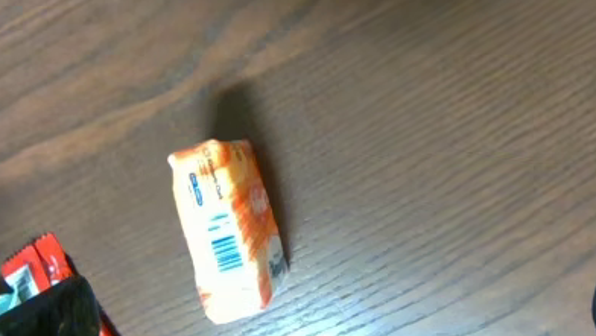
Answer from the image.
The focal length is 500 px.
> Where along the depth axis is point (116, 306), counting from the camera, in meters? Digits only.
0.277
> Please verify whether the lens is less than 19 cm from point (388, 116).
no
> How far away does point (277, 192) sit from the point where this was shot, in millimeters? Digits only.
260
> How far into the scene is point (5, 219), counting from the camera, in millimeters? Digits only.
285
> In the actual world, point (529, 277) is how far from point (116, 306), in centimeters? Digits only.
21.6
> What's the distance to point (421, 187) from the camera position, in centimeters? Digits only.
24.8
